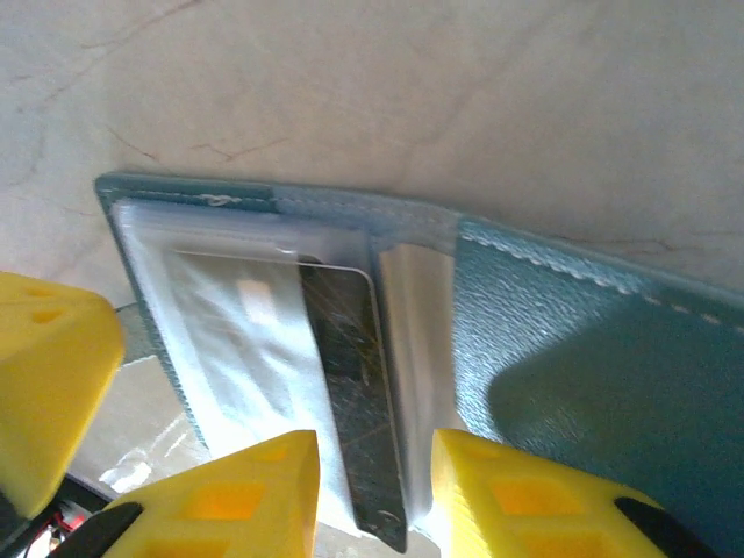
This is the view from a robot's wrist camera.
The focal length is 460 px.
[request] How far is the dark credit card at pixel (349,384) from my fingertips?
[reply] Roughly 1.6 cm
